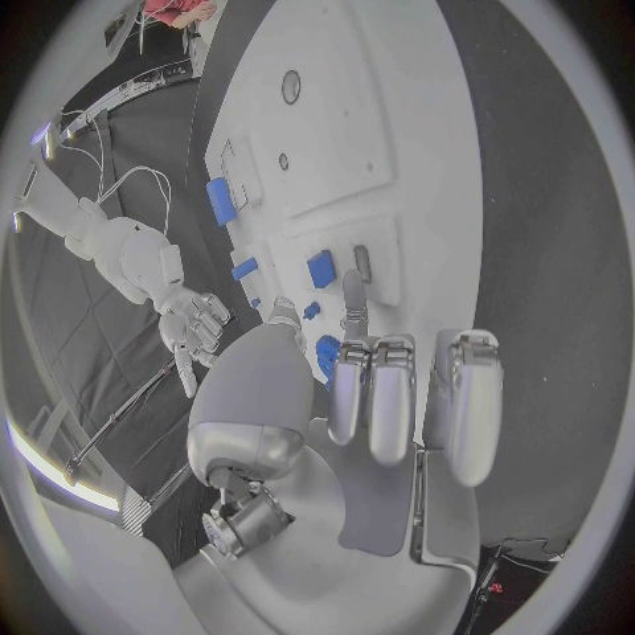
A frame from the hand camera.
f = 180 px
The spot at x=434, y=229 has a depth from the camera of 8.6 centimetres.
The depth gap between the spot at x=320, y=175 and the farther spot at x=240, y=277 is 12.8 centimetres.
The Euclidean distance from the spot at x=189, y=169 to the spot at x=434, y=229 measures 64.4 centimetres.
Measured from the camera, the spot at x=189, y=169 is 39.8 centimetres away.
The range from the camera to the spot at x=306, y=159 is 11.6 centimetres.
From the look of it, the spot at x=435, y=328 is 11.2 centimetres from the camera.
